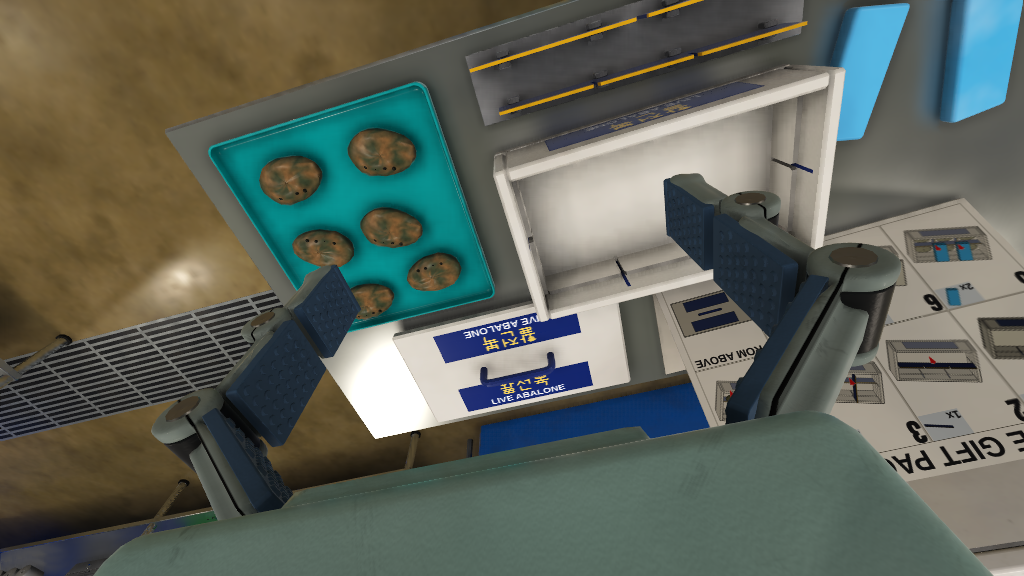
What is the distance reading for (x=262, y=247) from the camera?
0.55 metres

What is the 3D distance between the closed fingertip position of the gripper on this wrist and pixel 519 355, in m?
0.48

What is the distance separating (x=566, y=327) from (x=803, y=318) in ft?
1.74

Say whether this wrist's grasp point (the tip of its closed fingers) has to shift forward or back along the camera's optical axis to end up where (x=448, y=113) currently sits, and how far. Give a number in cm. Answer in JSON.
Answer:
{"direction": "forward", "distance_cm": 29.8}

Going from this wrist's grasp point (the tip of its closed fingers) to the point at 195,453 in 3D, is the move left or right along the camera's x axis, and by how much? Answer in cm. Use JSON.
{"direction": "left", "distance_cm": 7.5}

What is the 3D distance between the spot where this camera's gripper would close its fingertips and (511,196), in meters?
0.27

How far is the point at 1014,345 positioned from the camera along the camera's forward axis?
1.477 feet

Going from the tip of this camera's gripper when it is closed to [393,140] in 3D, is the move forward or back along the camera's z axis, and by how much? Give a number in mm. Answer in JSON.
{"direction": "forward", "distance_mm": 288}

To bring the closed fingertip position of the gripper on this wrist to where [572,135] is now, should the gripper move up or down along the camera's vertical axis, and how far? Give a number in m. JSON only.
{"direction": "up", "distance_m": 0.156}

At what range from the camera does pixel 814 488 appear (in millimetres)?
37

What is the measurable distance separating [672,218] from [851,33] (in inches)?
18.27

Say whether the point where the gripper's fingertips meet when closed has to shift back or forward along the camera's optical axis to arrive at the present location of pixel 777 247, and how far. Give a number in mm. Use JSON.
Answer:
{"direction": "back", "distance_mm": 68}

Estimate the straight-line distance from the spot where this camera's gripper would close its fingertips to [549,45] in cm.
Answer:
32.3

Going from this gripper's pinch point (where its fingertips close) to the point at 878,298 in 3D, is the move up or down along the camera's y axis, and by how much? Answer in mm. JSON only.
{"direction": "down", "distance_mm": 19}

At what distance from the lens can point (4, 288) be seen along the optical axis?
4.890ft

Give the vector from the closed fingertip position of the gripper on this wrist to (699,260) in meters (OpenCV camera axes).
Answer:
(0.070, 0.007, -0.030)

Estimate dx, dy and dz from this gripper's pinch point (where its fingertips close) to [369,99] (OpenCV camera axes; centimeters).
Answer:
(-15.6, -19.6, 28.0)

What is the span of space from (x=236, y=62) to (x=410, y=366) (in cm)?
111.1

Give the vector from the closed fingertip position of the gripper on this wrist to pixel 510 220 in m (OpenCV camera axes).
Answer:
(0.003, -0.057, 0.268)

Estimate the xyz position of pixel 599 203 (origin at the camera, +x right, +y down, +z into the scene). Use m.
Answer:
(0.113, -0.109, 0.513)
